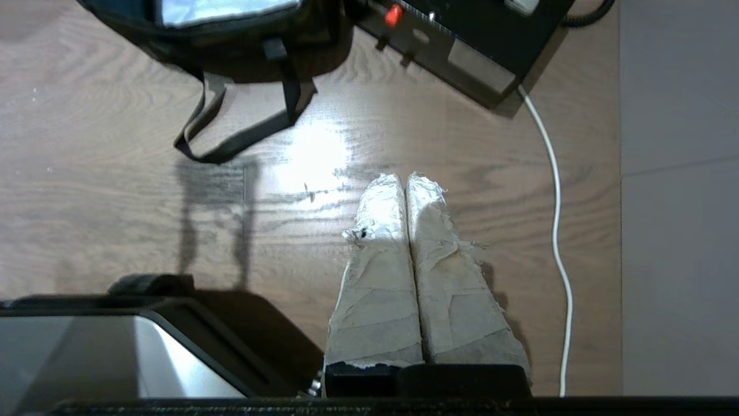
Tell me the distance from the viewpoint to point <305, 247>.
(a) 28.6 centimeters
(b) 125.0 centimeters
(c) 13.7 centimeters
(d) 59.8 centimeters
(d) 59.8 centimeters
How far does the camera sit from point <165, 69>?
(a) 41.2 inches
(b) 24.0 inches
(b) 24.0 inches
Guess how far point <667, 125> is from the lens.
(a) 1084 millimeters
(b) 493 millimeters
(b) 493 millimeters
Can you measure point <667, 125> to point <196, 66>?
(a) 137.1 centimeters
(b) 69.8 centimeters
(b) 69.8 centimeters
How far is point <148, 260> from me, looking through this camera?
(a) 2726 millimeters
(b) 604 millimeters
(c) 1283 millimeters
(b) 604 millimeters
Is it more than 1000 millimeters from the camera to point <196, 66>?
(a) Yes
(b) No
(b) No
